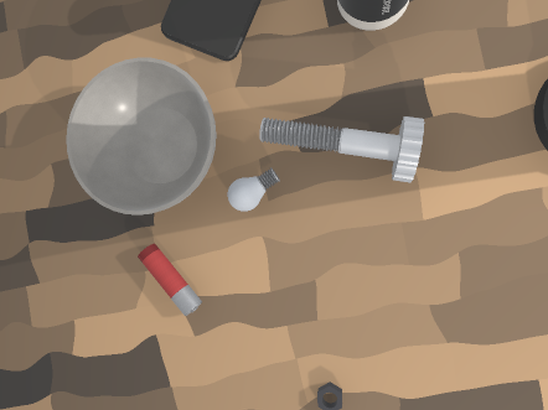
> The nut at x=330, y=405 is how far from the bulb at x=251, y=190?
183 mm
> Which one is closer to the lens, the bowl at x=140, y=136 or the bolt at x=355, y=141, in this image?
the bolt
> If I'm looking through this camera, how far away is pixel x=87, y=214?
403 mm
> Report the depth value at pixel x=507, y=57.
353 mm
